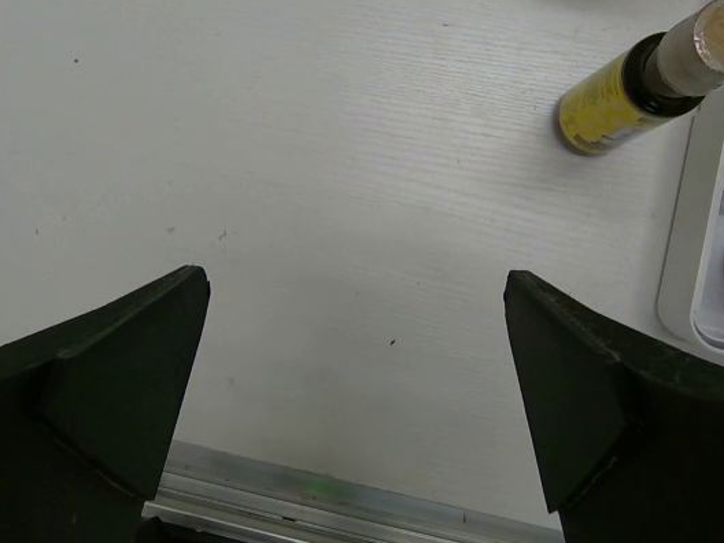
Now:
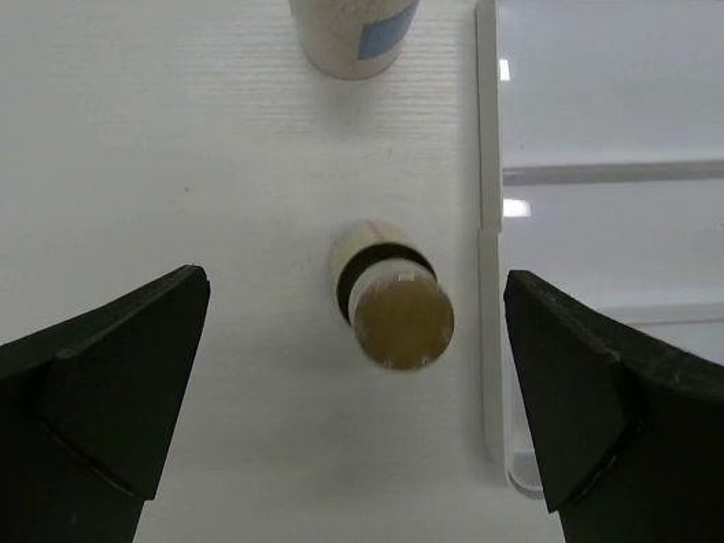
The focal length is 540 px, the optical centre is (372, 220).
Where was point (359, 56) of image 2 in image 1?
out of view
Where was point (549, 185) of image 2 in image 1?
out of view
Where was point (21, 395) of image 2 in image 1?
on the gripper
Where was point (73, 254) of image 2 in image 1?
[339, 60]
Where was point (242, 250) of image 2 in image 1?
[479, 87]
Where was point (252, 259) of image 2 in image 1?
[486, 97]
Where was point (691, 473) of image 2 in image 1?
on the gripper
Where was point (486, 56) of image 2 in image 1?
out of view
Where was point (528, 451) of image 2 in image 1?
[697, 328]
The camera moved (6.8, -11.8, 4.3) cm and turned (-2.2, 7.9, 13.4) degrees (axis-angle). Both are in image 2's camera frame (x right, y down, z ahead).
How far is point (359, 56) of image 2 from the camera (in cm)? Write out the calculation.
Same point in image 1: out of view, so can't triangulate
Estimated depth ≈ 24.3 cm
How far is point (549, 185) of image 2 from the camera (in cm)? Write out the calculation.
Same point in image 1: out of view, so can't triangulate
Estimated depth ≈ 29.6 cm
